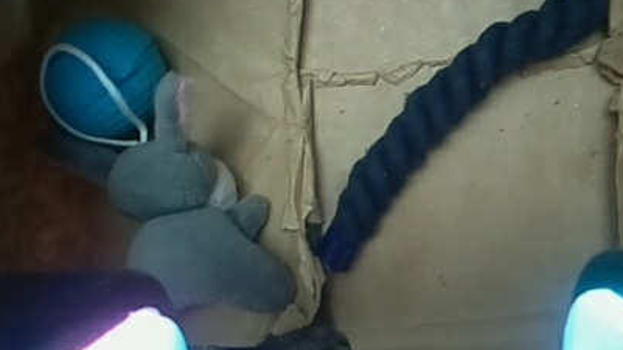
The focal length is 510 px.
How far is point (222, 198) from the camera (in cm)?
16.8
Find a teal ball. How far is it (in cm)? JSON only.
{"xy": [120, 47], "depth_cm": 16.0}
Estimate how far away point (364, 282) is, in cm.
18.5
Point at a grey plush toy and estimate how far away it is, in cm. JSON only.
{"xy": [193, 241], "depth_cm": 15.4}
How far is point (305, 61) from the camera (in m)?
0.183
